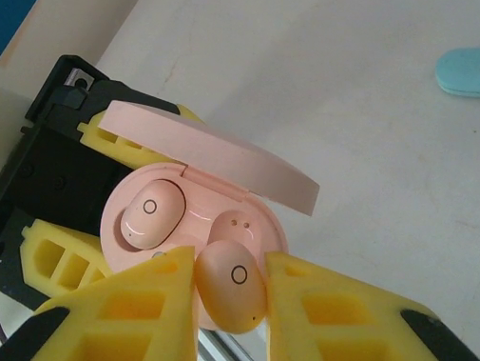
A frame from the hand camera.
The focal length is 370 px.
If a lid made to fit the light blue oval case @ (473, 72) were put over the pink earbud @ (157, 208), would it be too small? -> no
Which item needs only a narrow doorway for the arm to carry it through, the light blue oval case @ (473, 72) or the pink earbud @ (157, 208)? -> the pink earbud
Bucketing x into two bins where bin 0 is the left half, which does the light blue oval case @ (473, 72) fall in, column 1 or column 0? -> column 1
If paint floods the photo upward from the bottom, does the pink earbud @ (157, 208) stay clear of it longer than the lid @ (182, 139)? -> no
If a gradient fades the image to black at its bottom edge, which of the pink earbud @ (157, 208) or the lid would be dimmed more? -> the pink earbud
